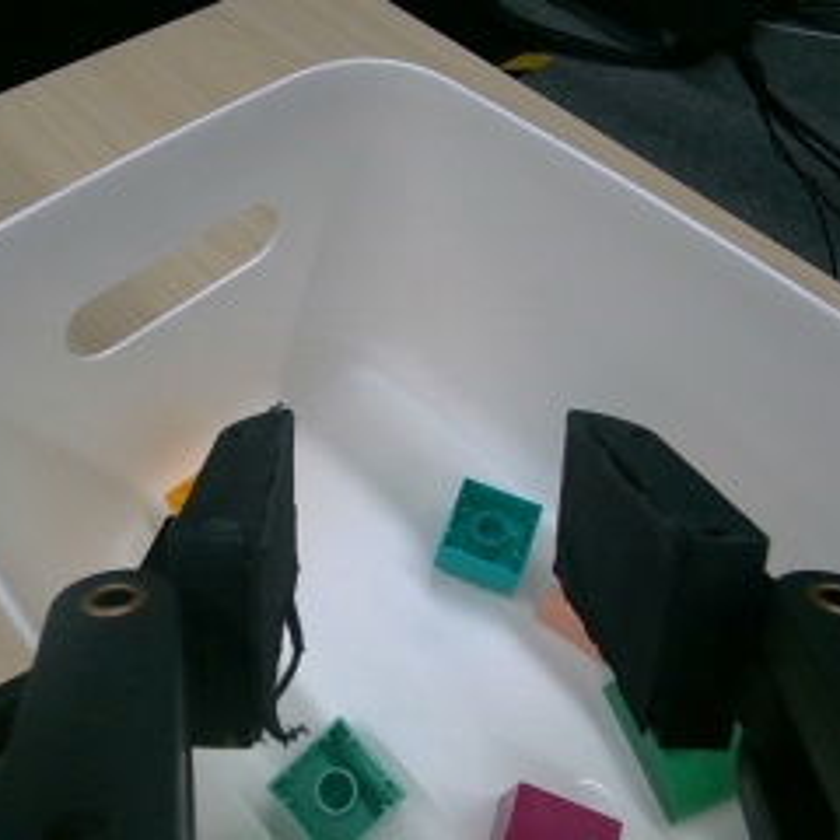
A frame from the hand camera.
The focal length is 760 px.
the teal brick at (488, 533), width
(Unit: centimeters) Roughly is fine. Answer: My estimate is 3 cm.
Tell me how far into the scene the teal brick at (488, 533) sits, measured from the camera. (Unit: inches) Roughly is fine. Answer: Looks like 12 in.
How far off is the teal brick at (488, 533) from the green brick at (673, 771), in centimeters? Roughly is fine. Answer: That's roughly 10 cm.
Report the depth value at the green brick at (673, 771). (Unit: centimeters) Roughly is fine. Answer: It's 25 cm away.
